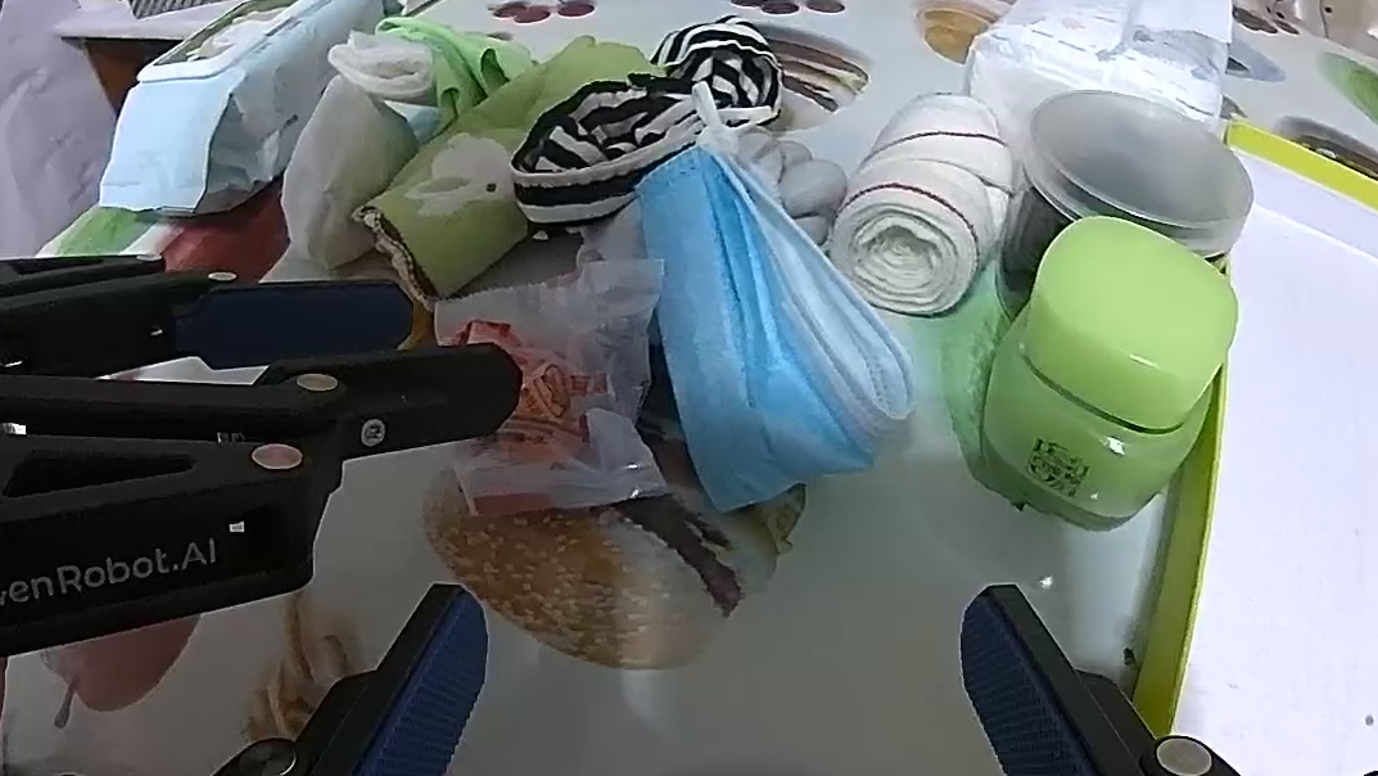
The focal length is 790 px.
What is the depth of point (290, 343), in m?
0.163
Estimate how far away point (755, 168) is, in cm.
21.7
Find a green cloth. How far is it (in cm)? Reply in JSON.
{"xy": [447, 219], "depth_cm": 23.2}
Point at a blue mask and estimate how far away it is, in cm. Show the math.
Location: (789, 382)
Edge pixels: (719, 157), (820, 475)
Size in pixels = √((820 - 719)² + (475 - 157)²) = 334 px
Actual size ≈ 7.6 cm
Distance = focal length × actual size / size in pixels = 790 × 7.6 / 334 = 18.0 cm
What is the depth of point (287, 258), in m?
0.276
